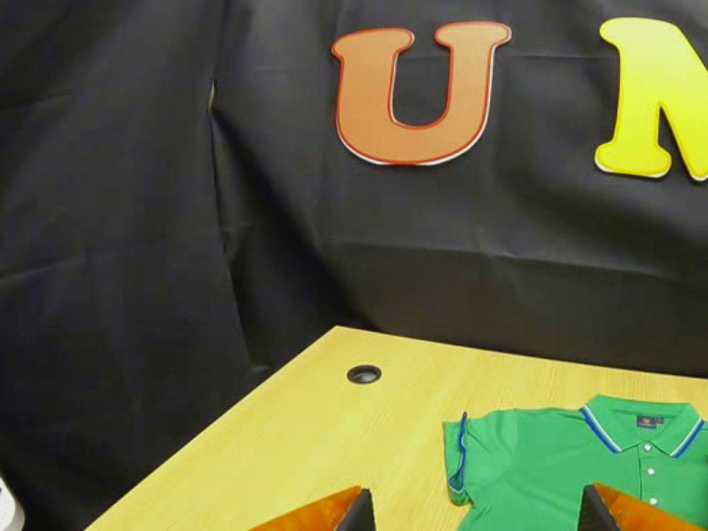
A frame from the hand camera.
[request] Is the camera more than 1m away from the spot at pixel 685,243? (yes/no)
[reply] no
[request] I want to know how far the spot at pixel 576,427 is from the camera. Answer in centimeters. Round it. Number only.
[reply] 44
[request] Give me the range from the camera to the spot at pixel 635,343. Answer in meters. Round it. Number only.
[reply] 0.54
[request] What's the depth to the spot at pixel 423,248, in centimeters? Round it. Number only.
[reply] 67
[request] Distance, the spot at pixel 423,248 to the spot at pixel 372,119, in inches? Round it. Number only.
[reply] 10
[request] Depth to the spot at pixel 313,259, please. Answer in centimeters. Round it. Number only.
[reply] 79
